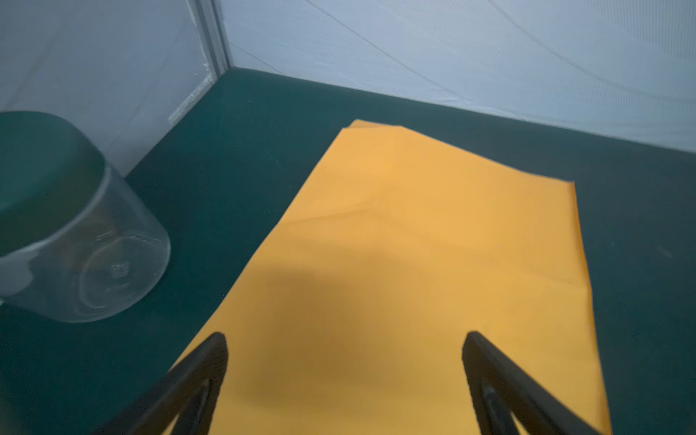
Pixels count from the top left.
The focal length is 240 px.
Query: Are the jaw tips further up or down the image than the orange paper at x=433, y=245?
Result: down
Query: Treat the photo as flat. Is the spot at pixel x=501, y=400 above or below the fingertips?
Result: below
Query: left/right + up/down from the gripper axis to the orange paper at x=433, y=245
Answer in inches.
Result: right: 3.4 in; down: 1.7 in
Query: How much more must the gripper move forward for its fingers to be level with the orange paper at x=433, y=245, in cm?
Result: 12.9 cm
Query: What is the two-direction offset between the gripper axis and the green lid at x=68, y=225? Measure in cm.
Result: left: 13.8 cm; up: 2.6 cm
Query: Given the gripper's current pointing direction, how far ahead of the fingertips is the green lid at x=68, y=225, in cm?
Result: 4.7 cm
